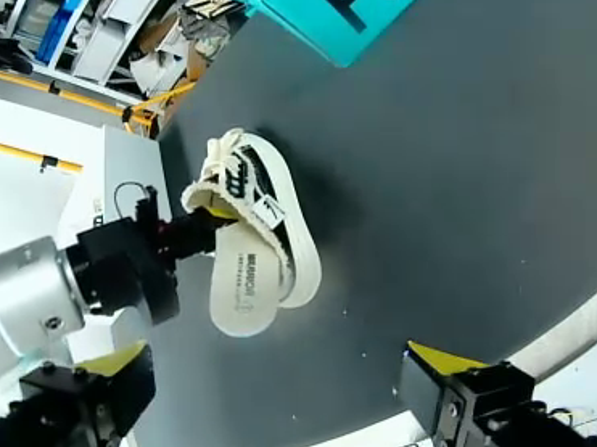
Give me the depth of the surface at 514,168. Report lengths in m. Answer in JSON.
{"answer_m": 0.257}

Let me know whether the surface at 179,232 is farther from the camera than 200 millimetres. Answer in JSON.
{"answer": true}

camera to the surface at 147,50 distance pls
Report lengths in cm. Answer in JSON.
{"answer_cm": 210.7}

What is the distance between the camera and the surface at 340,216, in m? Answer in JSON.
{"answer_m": 0.369}

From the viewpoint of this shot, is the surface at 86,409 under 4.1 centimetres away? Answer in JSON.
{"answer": false}

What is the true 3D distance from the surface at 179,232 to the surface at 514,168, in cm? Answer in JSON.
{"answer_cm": 33.2}

